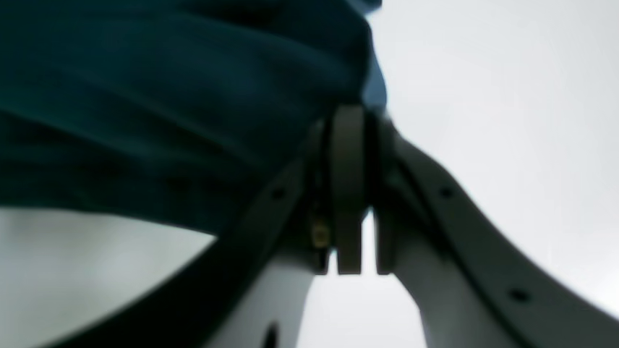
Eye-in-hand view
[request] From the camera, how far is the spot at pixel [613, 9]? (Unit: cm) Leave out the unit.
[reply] 30
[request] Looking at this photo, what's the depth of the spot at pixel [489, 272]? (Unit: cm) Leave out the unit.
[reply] 6
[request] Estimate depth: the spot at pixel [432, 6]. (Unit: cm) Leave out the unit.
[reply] 24
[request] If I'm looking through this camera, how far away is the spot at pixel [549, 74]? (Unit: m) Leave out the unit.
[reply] 0.27
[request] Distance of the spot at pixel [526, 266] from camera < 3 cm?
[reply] no
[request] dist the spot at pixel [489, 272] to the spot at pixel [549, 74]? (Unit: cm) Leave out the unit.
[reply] 28
